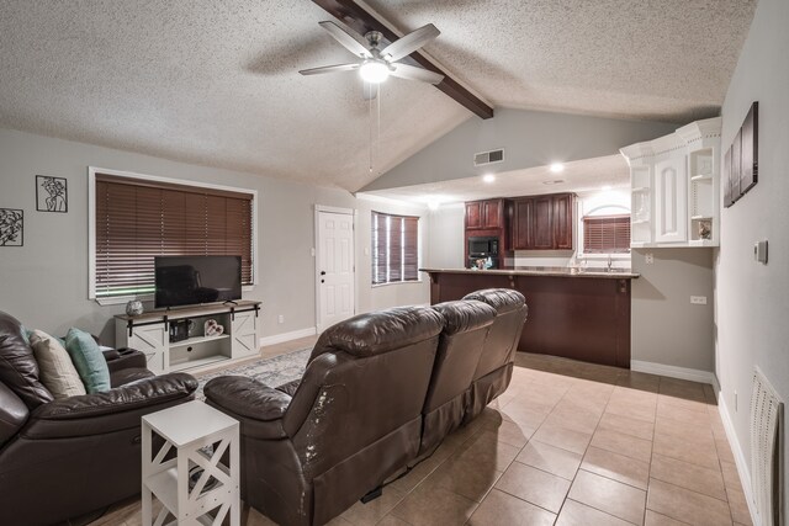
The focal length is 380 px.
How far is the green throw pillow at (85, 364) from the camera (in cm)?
225.6
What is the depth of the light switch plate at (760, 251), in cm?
174.2
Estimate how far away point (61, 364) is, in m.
1.953
